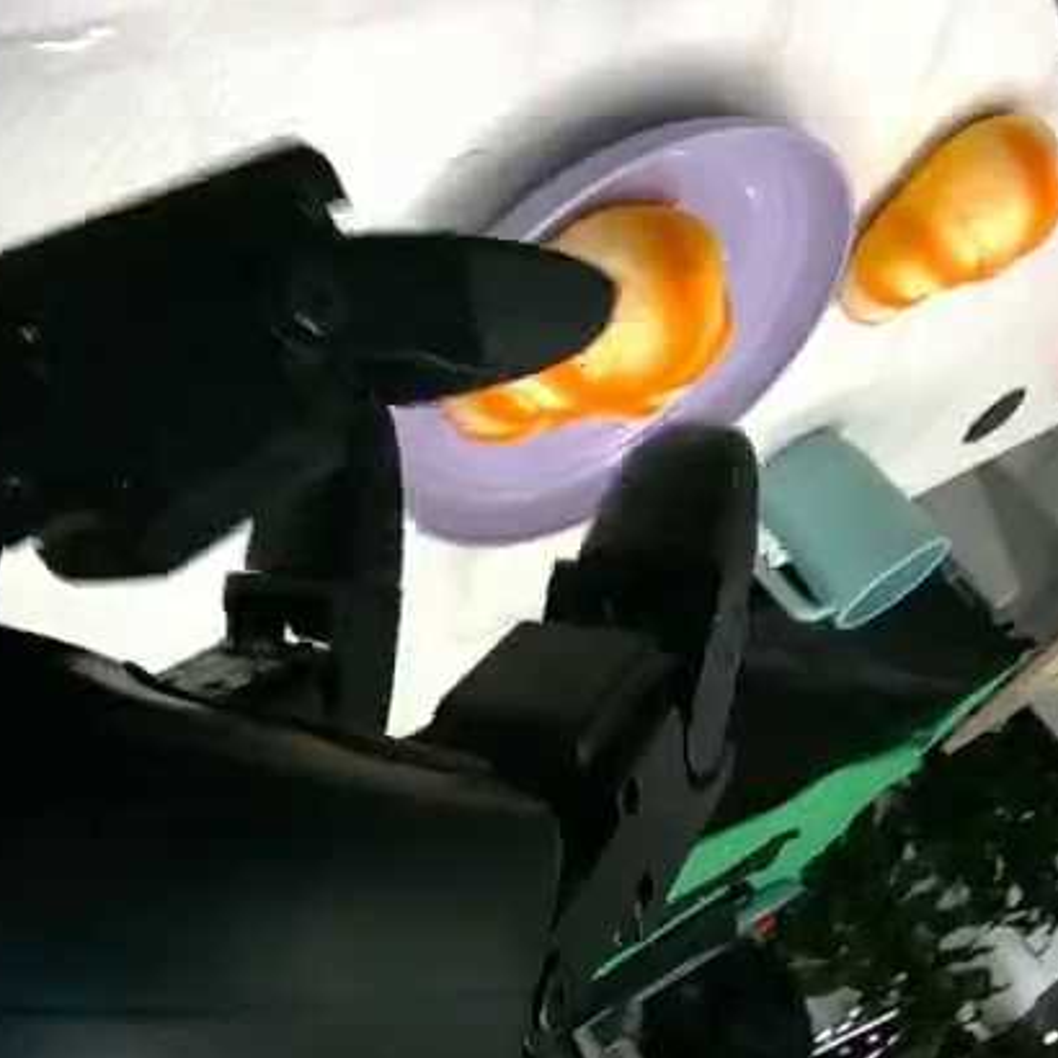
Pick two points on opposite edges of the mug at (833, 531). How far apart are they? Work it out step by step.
Real size ≈ 9.0 cm
Endpoints: (772, 592), (887, 478)
Size in pixels = √((887 - 772)² + (592 - 478)²) = 162 px
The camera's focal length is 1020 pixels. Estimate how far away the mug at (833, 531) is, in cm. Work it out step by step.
Distance = focal length · real size / size in pixels = 1020 · 9.0 / 162 = 56.7 cm
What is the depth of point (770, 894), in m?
1.58
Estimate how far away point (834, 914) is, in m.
4.19
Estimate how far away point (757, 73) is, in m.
0.32
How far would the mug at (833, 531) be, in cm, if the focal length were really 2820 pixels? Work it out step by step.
Distance = focal length · real size / size in pixels = 2820 · 9.0 / 162 = 156.7 cm
